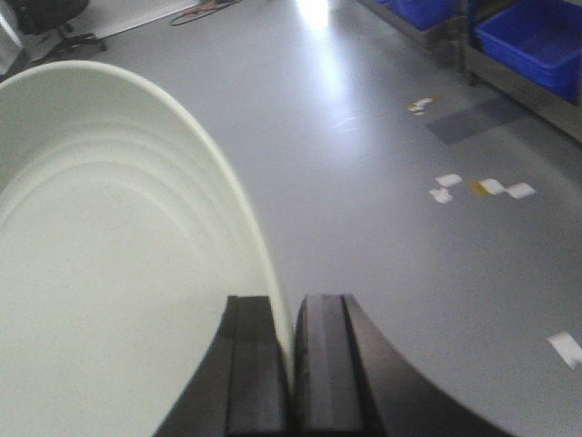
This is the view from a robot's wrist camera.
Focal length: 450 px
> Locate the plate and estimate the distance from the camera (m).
[100, 264], 0.20 metres
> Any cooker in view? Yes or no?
No
